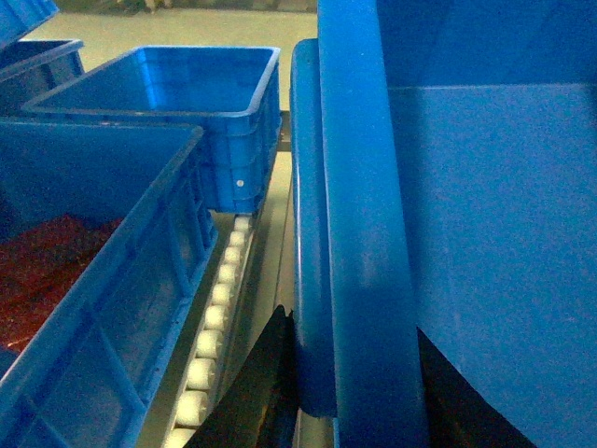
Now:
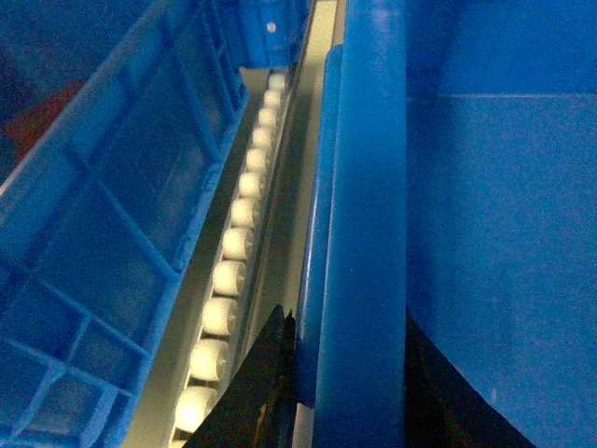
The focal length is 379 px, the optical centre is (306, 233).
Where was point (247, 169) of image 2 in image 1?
[213, 302]
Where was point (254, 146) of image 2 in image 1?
[219, 281]
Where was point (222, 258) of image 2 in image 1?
[185, 386]
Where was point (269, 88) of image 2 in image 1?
[234, 229]
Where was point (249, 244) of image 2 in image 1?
[211, 373]
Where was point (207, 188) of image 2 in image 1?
[177, 320]
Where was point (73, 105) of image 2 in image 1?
[89, 268]
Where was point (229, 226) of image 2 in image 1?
[194, 355]
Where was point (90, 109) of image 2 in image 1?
[102, 271]
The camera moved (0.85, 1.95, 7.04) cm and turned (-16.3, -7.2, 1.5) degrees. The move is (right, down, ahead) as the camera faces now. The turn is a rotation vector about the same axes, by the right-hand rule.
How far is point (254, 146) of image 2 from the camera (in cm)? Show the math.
Match in image 1: (219, 281)
Lens distortion: small
Corrected for the turn = (219, 281) rotated by (16.3, 7.2, -1.5) degrees = (268, 174)
Shift in y = 174 - 146 = 28 px
Pixels from centre = 174 - 233 = -59 px
Depth = (focal length × move down - pixels from centre × move ahead) / shift = (379 × 1.95 - (-59) × 7.04) / 28 = (739.05 - (-415.36)) / 28 = 1154.41 / 28 = 41.2 cm
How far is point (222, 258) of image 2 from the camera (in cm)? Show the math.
Match in image 1: (185, 386)
Lens distortion: small
Corrected for the turn = (185, 386) rotated by (16.3, 7.2, -1.5) degrees = (245, 270)
Shift in x = 245 - 222 = 23 px
Pixels from centre = 245 - 306 = -61 px
Depth = (focal length × move right - pixels from centre × move ahead) / shift = (379 × 0.85 - (-61) × 7.04) / 23 = (322.15 - (-429.44)) / 23 = 751.59 / 23 = 32.7 cm
